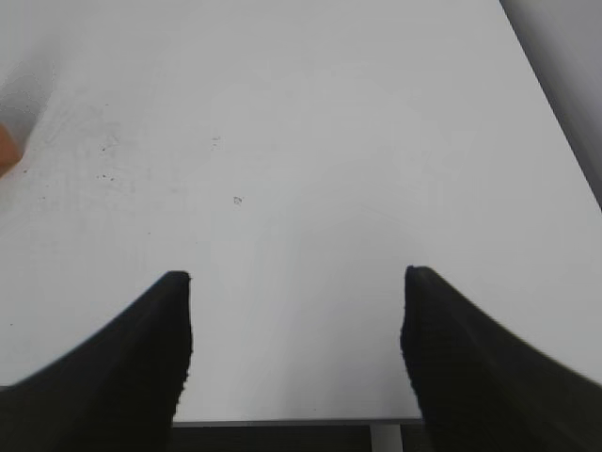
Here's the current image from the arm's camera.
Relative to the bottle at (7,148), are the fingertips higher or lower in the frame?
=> The fingertips are lower in the frame.
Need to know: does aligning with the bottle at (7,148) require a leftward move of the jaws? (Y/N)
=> Y
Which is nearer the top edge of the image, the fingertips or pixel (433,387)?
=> The fingertips are nearer the top of the image than pixel (433,387).
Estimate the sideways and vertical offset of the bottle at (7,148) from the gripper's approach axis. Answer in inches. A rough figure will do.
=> The sideways and vertical offset from the gripper's axis to the bottle at (7,148) is 11 in left and 2 in down.
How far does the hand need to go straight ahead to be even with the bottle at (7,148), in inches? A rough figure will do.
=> Measured along the approach axis, the fingertips are short of the bottle at (7,148) by 13 in.
